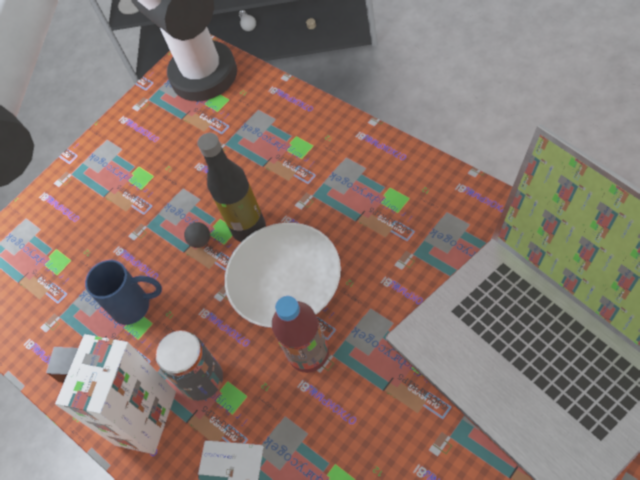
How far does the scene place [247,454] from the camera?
3.435ft

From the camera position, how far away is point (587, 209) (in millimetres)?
988

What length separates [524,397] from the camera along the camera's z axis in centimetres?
101.3

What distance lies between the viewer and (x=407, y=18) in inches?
98.89

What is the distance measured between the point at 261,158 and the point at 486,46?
134.0cm

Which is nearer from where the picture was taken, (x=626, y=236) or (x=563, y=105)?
(x=626, y=236)

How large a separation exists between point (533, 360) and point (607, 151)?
1.272 metres

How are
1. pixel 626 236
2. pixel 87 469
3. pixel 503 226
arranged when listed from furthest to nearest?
pixel 87 469 > pixel 503 226 > pixel 626 236

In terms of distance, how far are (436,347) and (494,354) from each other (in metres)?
0.081

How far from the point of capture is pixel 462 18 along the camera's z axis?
8.106ft

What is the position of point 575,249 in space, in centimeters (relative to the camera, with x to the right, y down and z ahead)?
(35.0, 1.3, 103.0)

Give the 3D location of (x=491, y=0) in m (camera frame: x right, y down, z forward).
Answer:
(0.568, -0.793, 2.490)

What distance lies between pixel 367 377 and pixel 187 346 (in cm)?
25.9

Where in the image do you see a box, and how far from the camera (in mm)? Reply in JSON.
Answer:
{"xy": [117, 394], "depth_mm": 945}

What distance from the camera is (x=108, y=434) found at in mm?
1020

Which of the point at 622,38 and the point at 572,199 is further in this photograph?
the point at 622,38

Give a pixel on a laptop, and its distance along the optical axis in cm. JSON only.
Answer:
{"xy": [545, 321], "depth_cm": 106.1}

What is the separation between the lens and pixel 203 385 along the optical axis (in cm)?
105.6

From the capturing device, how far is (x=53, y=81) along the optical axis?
2.639 meters
